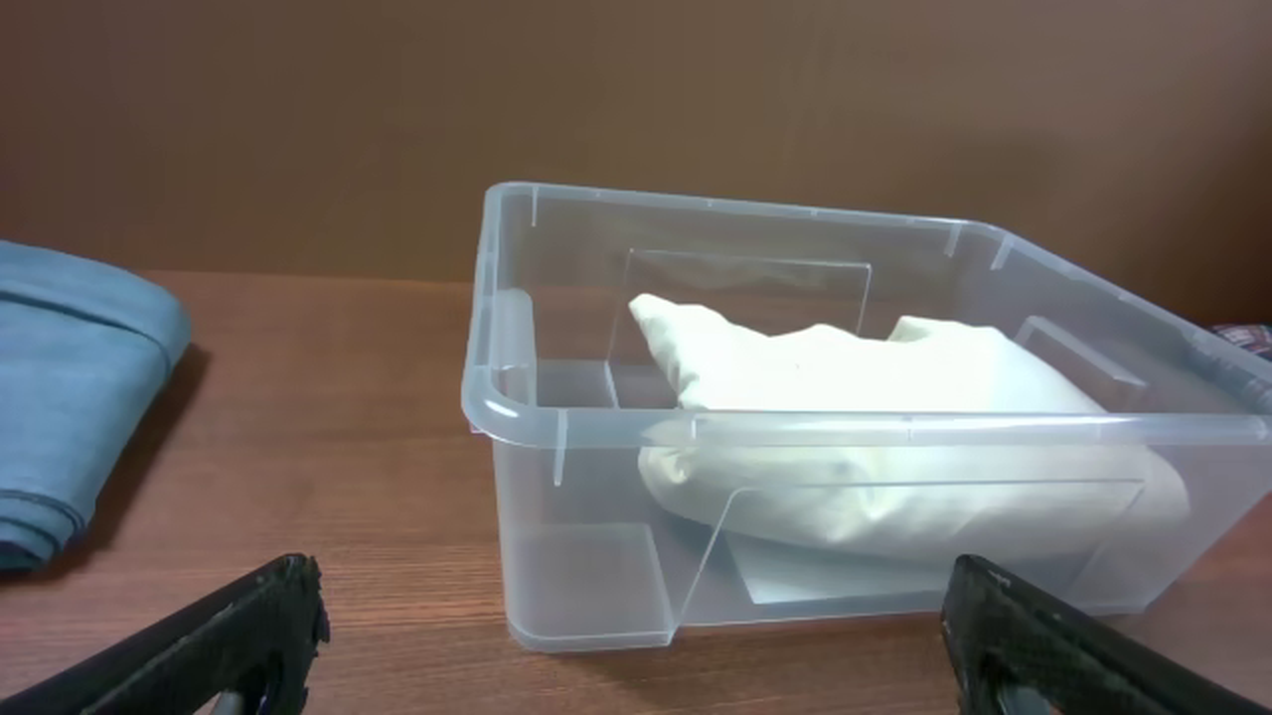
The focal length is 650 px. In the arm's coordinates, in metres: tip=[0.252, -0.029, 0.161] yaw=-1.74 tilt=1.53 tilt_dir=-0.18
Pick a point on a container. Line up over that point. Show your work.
Container: at (579, 578)
Going straight down, the gripper lands: below the picture
Error right in the picture: about -0.007 m
Error up in the picture: about 0.112 m
Picture right, in the arm's axes = (cos(yaw), sin(yaw)) = (cos(-1.74), sin(-1.74)) = (-0.168, -0.986)
Picture up, in the arm's axes = (-sin(yaw), cos(yaw)) = (0.986, -0.168)
Move = error right * picture right + error up * picture up = -0.007 * (-0.168, -0.986) + 0.112 * (0.986, -0.168) = (0.112, -0.012) m
Goal = tip + move = (0.252, -0.029) + (0.112, -0.012) = (0.364, -0.041) m
Distance to move = sqrt(0.112^2 + (-0.012)^2) = 0.113 m
Lined up already (within 0.02 m)? 0.113 >= 0.02, so no
